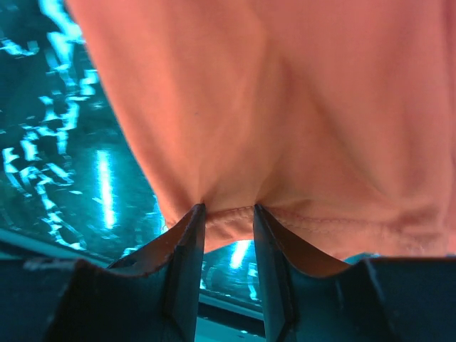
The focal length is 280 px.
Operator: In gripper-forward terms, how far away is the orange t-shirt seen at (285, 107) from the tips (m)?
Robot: 0.015 m
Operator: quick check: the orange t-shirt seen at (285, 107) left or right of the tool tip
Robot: right
